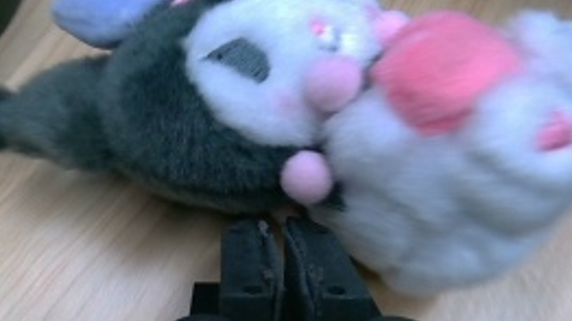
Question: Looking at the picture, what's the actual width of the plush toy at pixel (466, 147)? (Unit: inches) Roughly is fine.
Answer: 2 in

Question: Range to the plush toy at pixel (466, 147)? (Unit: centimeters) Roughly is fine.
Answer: 8 cm

